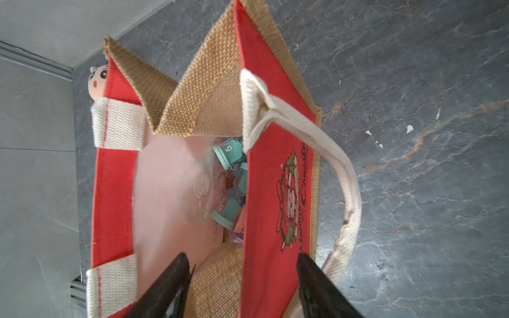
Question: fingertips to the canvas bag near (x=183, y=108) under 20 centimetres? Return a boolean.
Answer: true

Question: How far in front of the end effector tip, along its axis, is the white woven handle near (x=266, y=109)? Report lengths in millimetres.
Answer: Approximately 17 millimetres.

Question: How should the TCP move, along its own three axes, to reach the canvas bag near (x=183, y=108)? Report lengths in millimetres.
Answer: 44 millimetres left, 63 millimetres up and 58 millimetres forward.

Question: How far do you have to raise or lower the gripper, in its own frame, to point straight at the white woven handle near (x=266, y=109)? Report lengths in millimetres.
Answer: 71 millimetres up.

